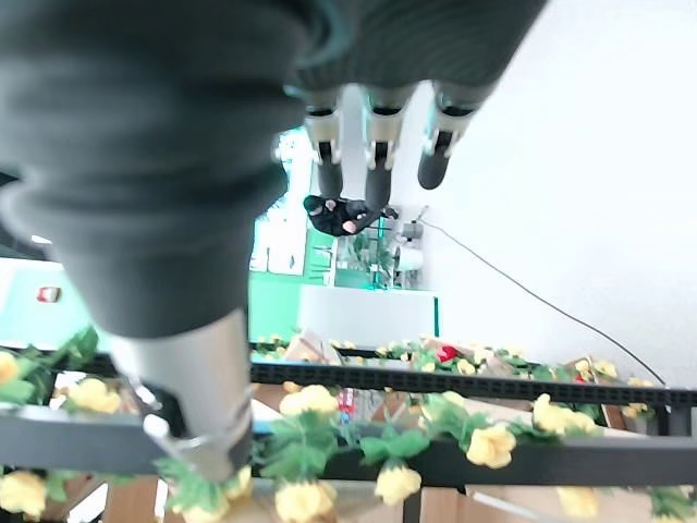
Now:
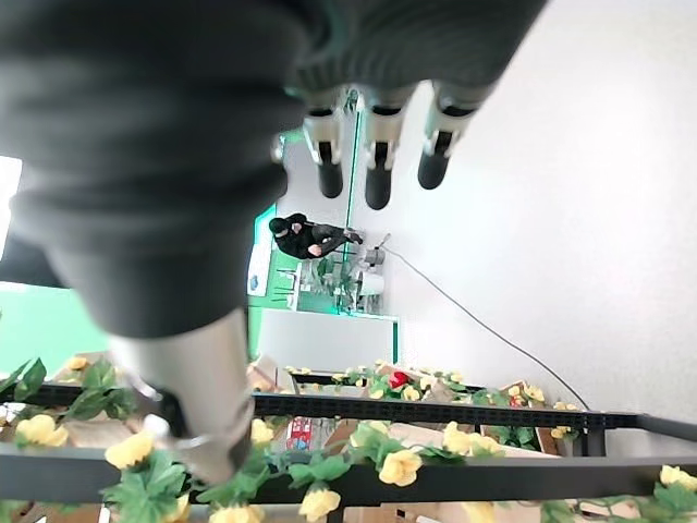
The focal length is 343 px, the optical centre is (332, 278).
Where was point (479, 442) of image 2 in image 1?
[573, 420]
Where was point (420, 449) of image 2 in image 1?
[506, 425]
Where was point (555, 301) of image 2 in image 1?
[627, 268]
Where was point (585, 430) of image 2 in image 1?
[667, 408]
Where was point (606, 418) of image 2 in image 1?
[691, 396]
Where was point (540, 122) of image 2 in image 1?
[609, 67]
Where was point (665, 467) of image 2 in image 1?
out of view
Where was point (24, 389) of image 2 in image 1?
[79, 357]
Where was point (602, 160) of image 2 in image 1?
[686, 105]
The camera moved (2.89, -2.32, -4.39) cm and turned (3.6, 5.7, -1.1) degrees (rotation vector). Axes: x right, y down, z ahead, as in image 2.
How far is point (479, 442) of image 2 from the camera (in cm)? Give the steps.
Same point in image 1: (573, 420)
Lens distortion: small
Without the rotation = (573, 420) rotated by (-3.6, -5.7, 1.1) degrees = (528, 440)
Disparity in x = 528 - 479 = 49 px
Pixels from centre = 528 - 332 = 196 px
Depth = (focal length · move right - pixels from centre · move ahead) / disparity = (343 · 2.89 - 196 · (-4.39)) / 49 = (991.27 - (-860.44)) / 49 = 1851.71 / 49 = 37.8 cm
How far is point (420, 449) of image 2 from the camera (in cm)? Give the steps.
Same point in image 1: (506, 425)
Lens distortion: small
Without the rotation = (506, 425) rotated by (-3.6, -5.7, 1.1) degrees = (466, 447)
Disparity in x = 466 - 420 = 46 px
Pixels from centre = 466 - 332 = 134 px
Depth = (focal length · move right - pixels from centre · move ahead) / disparity = (343 · 2.89 - 134 · (-4.39)) / 46 = (991.27 - (-588.26)) / 46 = 1579.53 / 46 = 34.3 cm
